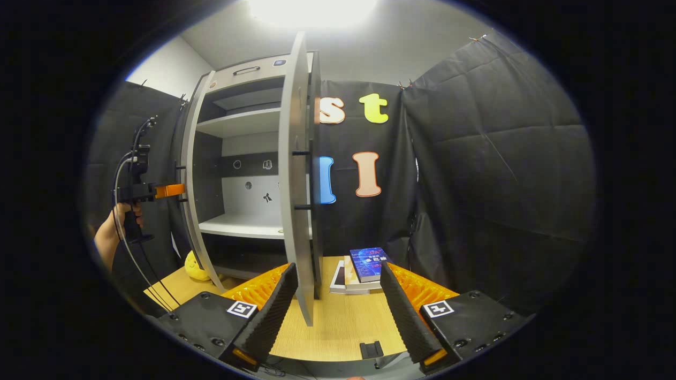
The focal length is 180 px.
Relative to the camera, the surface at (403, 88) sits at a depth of 17.5 in.
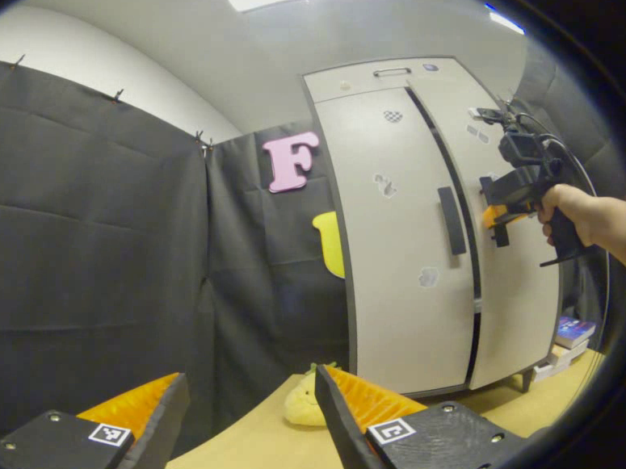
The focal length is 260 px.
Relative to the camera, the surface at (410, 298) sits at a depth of 18.8 in.
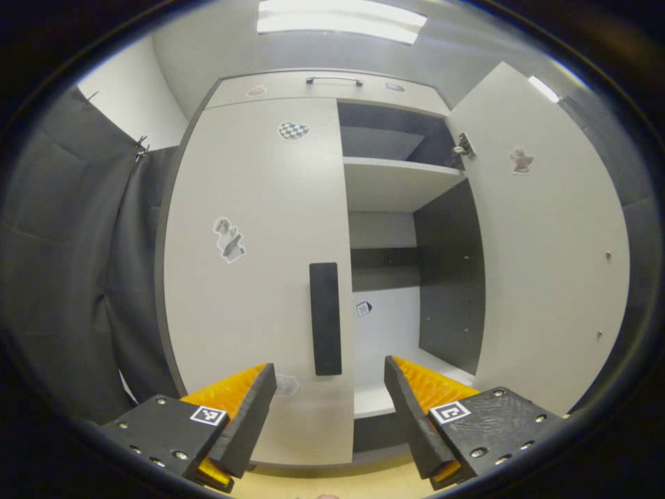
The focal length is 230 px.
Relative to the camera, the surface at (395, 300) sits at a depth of 23.6 in.
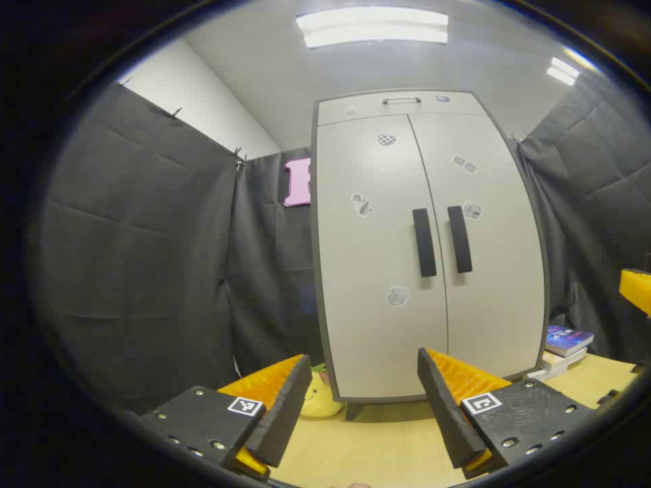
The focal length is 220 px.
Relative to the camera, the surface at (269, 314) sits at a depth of 42.0 in.
